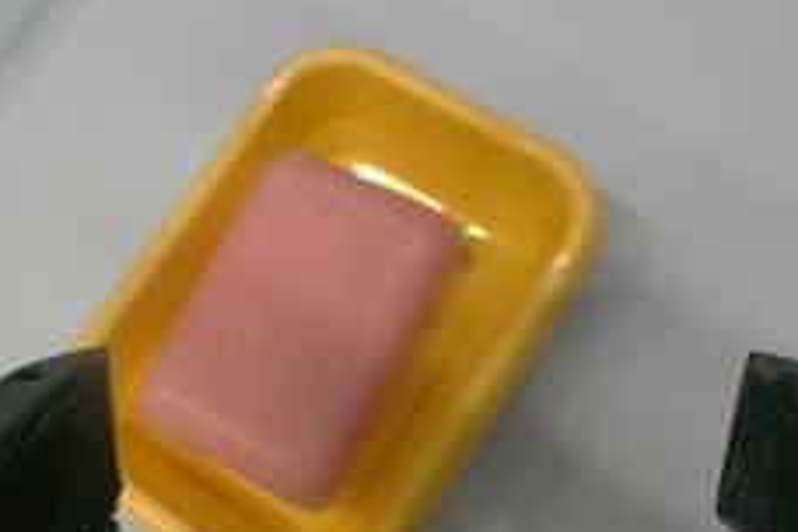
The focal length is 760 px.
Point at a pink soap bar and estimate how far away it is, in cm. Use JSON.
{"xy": [302, 323], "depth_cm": 17.5}
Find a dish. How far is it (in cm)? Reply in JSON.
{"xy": [512, 295], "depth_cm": 19.1}
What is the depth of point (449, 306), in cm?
20.1
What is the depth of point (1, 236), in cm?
23.7
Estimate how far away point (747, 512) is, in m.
0.091
